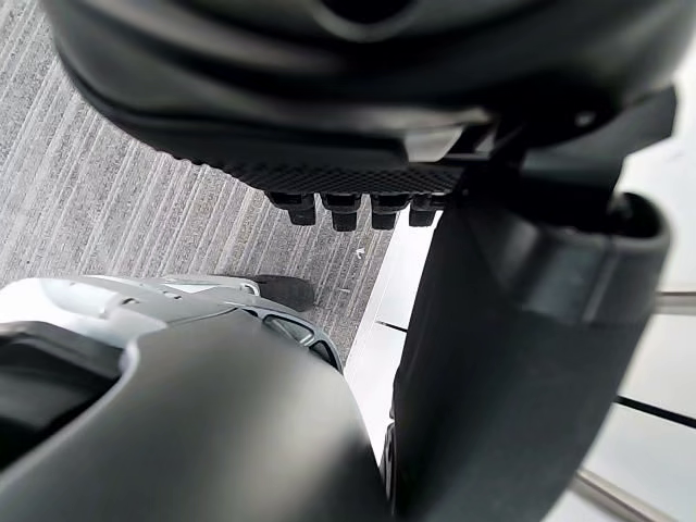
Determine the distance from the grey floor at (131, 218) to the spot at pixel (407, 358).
58.7 centimetres
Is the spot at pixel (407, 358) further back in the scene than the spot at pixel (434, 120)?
Yes
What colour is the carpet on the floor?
The carpet is grey.
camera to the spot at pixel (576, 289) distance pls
4.5 centimetres
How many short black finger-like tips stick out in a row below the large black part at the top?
Four tips.
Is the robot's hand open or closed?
It's hard to tell from this view, as only the short tips of what look like its fingers can be seen.
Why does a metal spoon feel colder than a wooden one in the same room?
Metal carries heat away from your hand faster than wood does.
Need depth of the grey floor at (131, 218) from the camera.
51.1 centimetres
